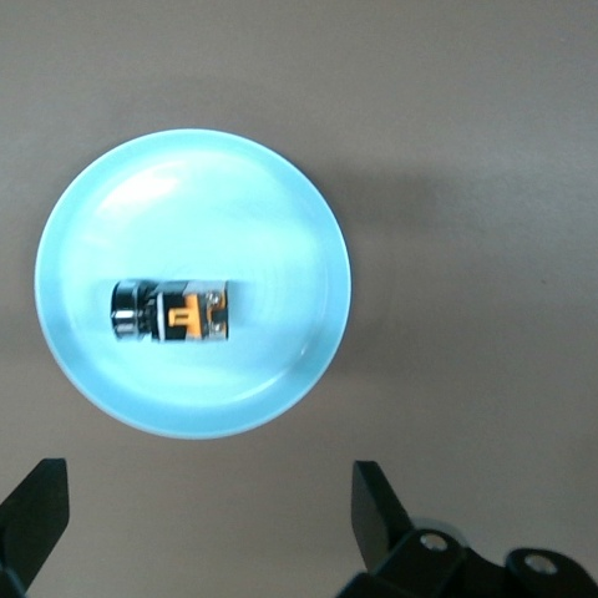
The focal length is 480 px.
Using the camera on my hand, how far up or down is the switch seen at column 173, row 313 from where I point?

Just 0.048 metres up.

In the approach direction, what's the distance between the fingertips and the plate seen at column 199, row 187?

Looks like 0.128 metres.

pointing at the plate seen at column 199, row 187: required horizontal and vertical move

Move the gripper 0.014 metres left and 0.120 metres up.

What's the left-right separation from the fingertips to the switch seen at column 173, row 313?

It's 0.027 metres left.

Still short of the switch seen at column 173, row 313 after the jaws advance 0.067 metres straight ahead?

Yes.

